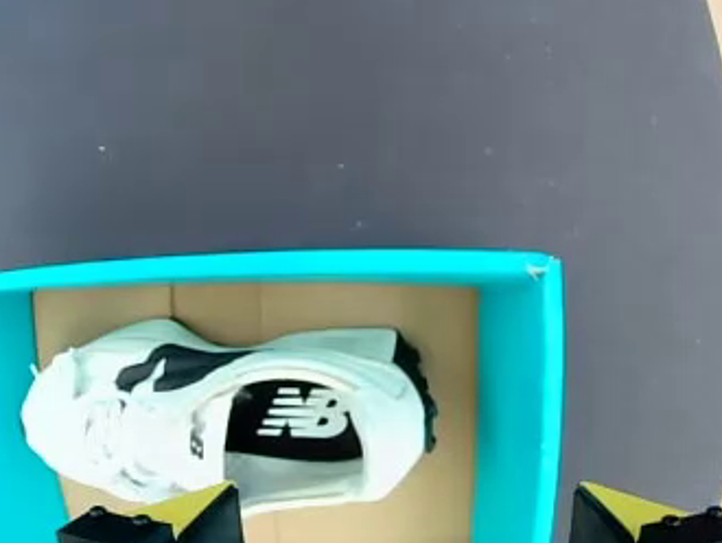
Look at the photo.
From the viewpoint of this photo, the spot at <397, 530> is 29.9 centimetres away.
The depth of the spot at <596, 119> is 29.7 centimetres.
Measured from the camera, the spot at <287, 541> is 30.3 centimetres away.
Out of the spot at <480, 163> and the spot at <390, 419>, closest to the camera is the spot at <390, 419>.
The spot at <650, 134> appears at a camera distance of 29.4 centimetres.
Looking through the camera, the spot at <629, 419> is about 29.2 centimetres away.
